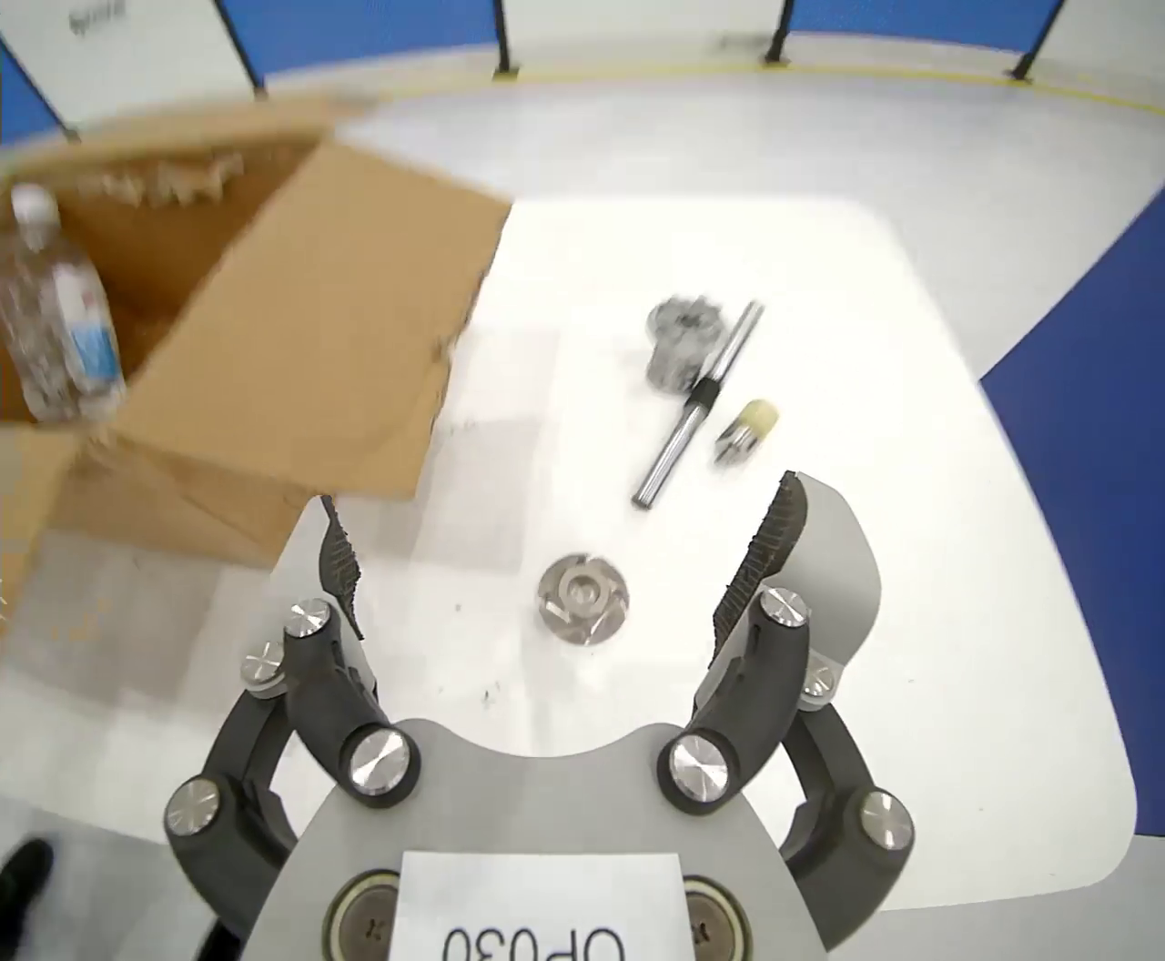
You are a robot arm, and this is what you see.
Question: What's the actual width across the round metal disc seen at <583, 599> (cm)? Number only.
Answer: 5.7

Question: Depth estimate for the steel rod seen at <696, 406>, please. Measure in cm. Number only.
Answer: 31.9

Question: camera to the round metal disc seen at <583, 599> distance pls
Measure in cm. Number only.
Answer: 27.1

